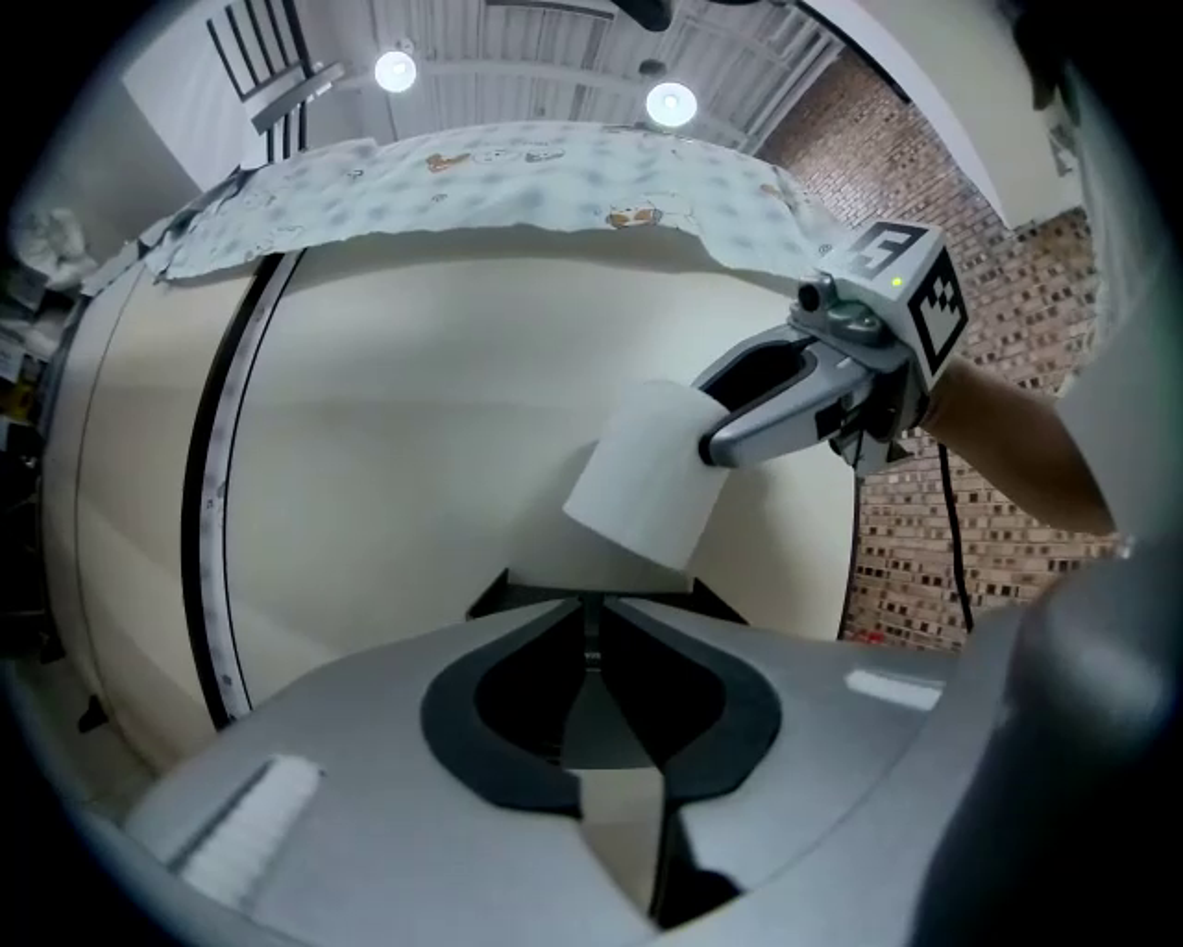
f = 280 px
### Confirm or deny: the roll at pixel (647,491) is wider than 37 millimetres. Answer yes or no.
Yes

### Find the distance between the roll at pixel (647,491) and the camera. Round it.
0.15 metres

